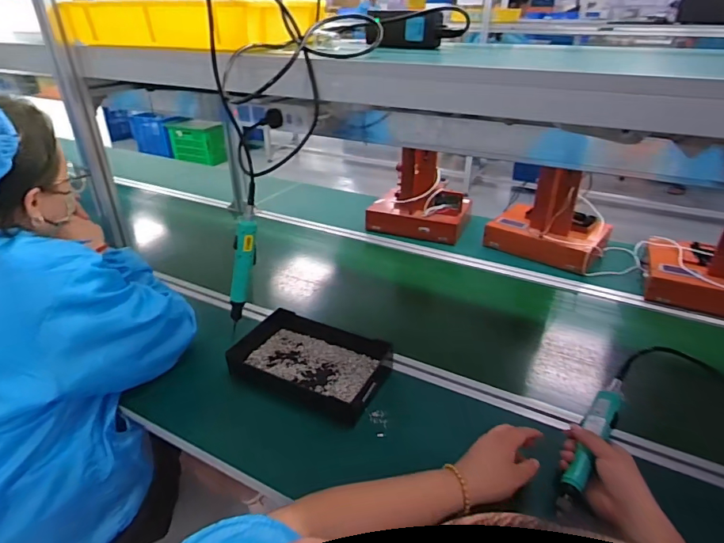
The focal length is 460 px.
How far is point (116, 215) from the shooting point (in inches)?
43.11

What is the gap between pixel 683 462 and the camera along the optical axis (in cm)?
65.7

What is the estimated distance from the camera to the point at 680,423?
0.76 metres

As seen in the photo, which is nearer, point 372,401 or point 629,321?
point 372,401

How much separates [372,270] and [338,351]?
2.049 feet

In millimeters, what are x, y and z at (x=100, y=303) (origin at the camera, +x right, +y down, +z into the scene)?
(-391, 48, 685)

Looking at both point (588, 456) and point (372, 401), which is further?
point (372, 401)

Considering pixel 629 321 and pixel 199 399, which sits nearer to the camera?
pixel 199 399

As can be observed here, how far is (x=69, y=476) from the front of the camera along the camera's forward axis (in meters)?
0.69

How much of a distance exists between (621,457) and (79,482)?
2.546 feet

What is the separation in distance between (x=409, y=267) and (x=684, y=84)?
77.5 cm

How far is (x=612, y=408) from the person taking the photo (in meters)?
0.67

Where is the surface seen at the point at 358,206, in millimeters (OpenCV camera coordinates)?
(-12, -217, 1524)

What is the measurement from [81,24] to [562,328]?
1.24m

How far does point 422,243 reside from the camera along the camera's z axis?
1324mm

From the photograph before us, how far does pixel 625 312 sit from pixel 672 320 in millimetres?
92

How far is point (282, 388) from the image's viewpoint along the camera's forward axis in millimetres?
772

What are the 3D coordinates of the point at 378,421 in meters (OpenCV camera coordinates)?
(0.026, 0.239, 0.730)

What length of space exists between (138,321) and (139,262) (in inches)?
6.20

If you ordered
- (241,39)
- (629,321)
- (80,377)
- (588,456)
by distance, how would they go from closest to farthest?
1. (588,456)
2. (80,377)
3. (241,39)
4. (629,321)

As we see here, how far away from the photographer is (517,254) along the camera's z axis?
1.24 m

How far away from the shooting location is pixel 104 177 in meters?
1.05

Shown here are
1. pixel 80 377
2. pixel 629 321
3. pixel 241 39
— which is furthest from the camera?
pixel 629 321
